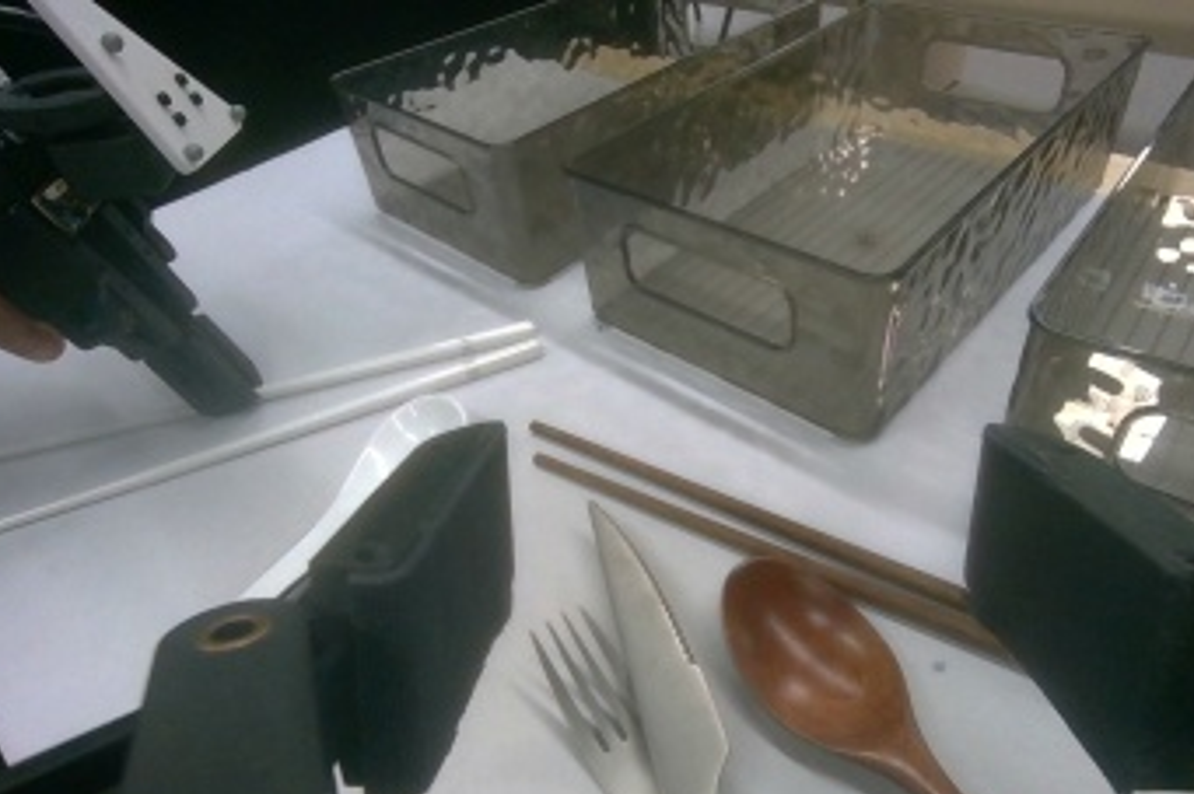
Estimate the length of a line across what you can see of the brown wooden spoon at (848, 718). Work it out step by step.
Physical size ≈ 3.1 cm
Endpoints: (821, 746), (898, 669)
Size in the image = √((898 - 821)² + (746 - 669)²) = 109 px
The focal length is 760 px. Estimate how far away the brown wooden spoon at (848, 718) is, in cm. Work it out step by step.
Depth = focal length · physical size / size in the image = 760 · 3.1 / 109 = 21.6 cm
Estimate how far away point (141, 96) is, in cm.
24.7
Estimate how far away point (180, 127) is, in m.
0.257
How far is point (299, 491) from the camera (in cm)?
30.0
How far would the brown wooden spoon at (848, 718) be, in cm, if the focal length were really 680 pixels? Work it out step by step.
Depth = focal length · physical size / size in the image = 680 · 3.1 / 109 = 19.3 cm
